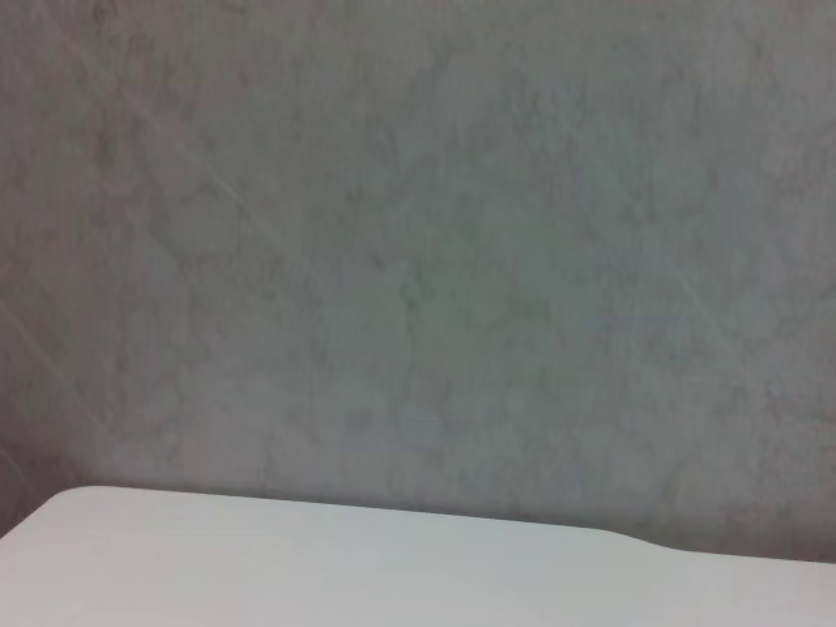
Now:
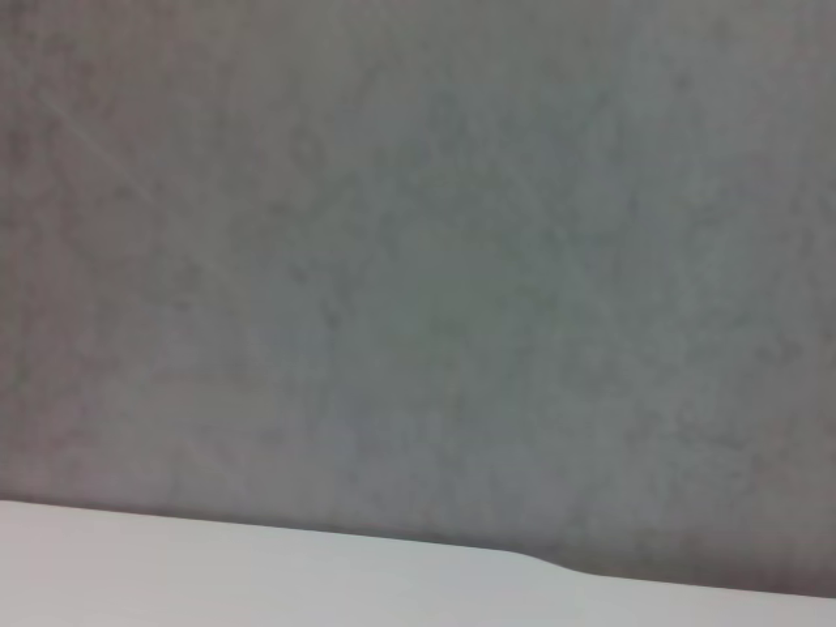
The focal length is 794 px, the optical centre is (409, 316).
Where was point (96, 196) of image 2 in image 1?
[182, 193]
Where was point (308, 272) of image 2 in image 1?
[388, 258]
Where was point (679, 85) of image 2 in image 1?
[761, 52]
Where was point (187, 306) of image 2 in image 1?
[273, 295]
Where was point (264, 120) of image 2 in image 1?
[340, 111]
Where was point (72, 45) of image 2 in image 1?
[154, 46]
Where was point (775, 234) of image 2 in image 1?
out of view
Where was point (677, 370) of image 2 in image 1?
[764, 343]
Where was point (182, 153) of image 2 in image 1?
[262, 147]
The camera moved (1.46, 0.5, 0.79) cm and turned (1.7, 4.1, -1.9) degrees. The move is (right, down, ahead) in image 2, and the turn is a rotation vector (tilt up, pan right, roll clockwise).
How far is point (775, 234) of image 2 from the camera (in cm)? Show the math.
Match in image 1: out of view, so can't triangulate
Estimated depth ~ 51.6 cm
